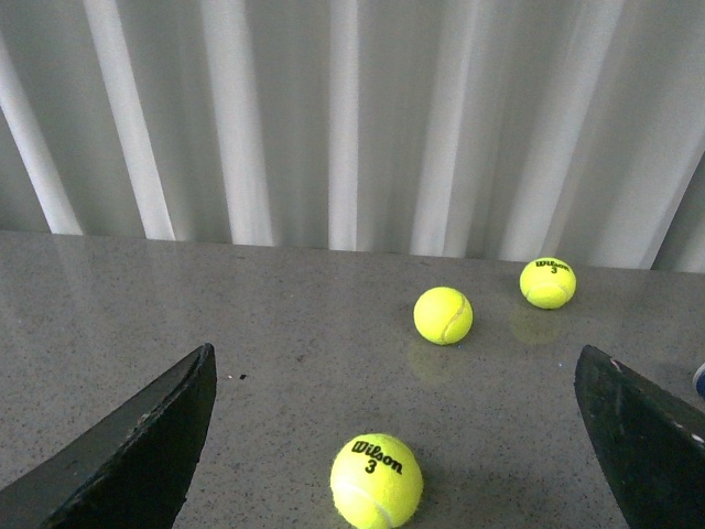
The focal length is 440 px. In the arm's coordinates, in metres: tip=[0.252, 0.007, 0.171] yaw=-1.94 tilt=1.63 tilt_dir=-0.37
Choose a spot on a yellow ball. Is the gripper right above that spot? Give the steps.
Yellow ball: at (376, 479)
Where the gripper would land: below the image
Offset right in the image ≈ 0.013 m
Offset up in the image ≈ 0.126 m
Image right, in the arm's axes = (cos(yaw), sin(yaw)) = (cos(-1.94), sin(-1.94)) = (-0.361, -0.933)
Image up, in the arm's axes = (-sin(yaw), cos(yaw)) = (0.933, -0.361)
Move = offset right · image right + offset up · image up = 0.013 · (-0.361, -0.933) + 0.126 · (0.933, -0.361) = (0.113, -0.058) m
New position = tip + move = (0.252, 0.007) + (0.113, -0.058) = (0.365, -0.051) m
Distance to move = √(0.113² + (-0.058)²) = 0.127 m
Lined up (within 0.02 m)? 0.127 ≥ 0.02, so no
